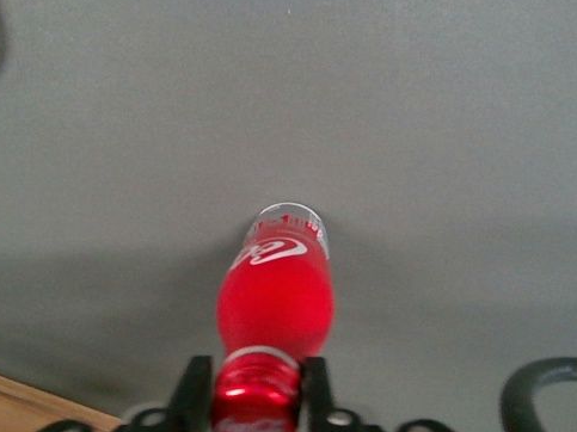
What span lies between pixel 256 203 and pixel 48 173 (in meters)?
0.136

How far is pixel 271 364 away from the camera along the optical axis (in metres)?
0.133

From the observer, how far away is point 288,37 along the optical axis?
0.283 meters

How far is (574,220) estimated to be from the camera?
31.4cm

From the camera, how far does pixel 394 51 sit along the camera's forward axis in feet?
0.944

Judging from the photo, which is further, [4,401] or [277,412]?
[4,401]

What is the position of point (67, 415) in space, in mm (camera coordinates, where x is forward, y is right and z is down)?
(305, -150, 136)

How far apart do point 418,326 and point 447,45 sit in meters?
0.188

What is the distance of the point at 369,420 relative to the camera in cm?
34.0

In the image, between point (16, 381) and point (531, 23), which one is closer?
point (531, 23)

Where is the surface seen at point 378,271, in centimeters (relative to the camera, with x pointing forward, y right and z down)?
(31.7, 6.1, 3.8)

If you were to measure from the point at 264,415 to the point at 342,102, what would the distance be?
0.701ft

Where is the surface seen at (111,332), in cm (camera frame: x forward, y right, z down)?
(32.0, -12.5, 8.2)

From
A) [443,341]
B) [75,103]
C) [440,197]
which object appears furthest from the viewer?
[443,341]

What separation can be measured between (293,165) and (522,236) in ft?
0.539

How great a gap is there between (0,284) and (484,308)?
1.105ft

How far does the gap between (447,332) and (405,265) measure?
60mm

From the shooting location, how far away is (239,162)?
29.8 cm

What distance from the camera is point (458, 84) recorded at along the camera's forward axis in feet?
0.961

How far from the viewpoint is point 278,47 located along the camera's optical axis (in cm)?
28.4

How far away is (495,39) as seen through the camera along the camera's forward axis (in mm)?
288

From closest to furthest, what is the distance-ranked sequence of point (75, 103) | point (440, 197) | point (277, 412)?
point (277, 412) < point (75, 103) < point (440, 197)

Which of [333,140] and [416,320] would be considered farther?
[416,320]
